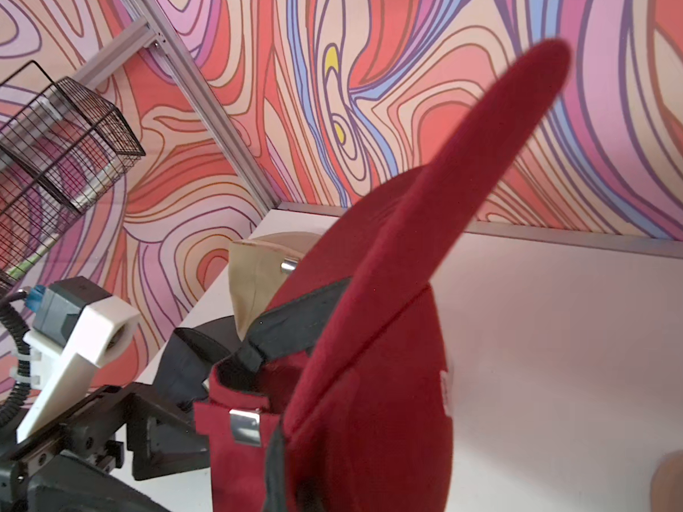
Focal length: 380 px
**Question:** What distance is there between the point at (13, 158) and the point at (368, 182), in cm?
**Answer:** I get 51.6 cm.

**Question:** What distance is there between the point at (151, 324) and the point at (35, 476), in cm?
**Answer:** I get 57.0 cm.

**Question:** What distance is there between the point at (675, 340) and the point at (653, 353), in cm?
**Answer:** I get 2.0 cm.

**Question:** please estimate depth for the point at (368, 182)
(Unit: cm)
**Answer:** Estimated at 65.2 cm.

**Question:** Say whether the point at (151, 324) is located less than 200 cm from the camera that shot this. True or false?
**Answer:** true

